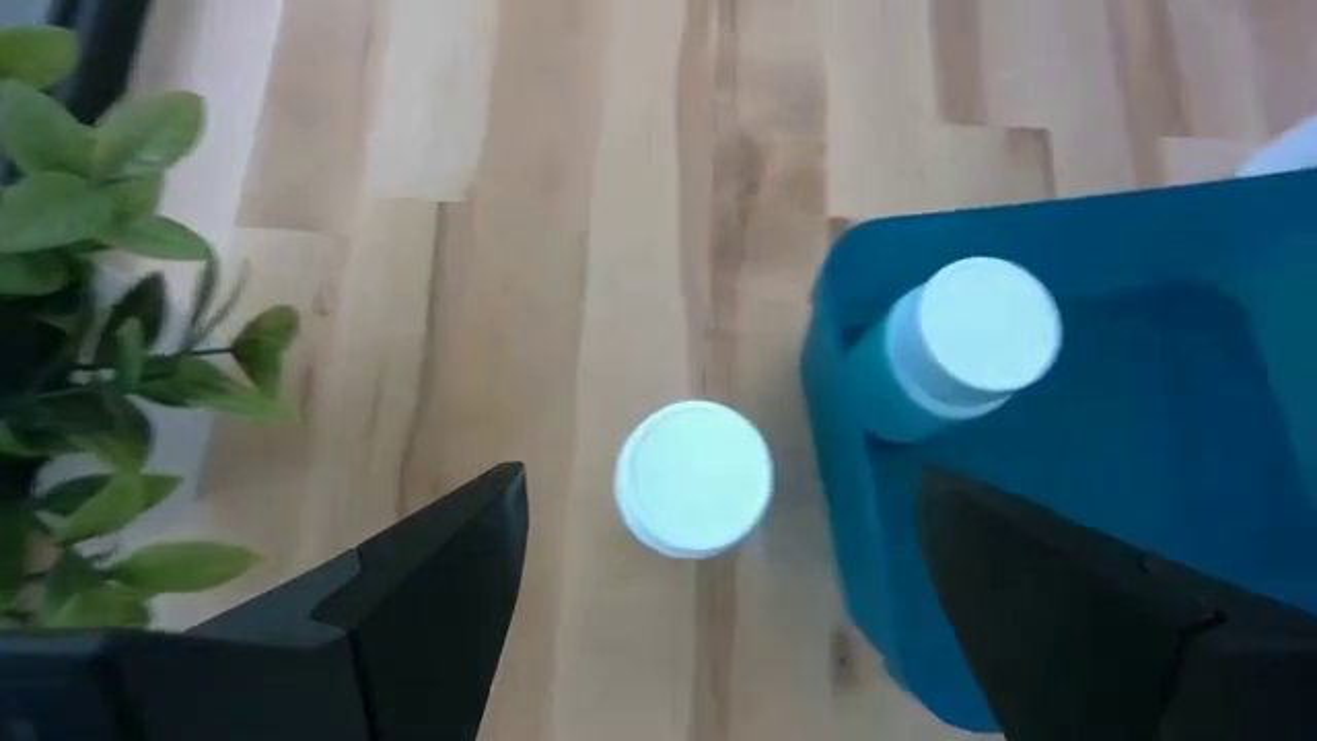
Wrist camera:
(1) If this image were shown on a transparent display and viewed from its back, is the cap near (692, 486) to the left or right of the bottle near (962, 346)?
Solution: Right.
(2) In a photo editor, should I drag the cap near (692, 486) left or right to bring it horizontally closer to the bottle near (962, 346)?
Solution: Right.
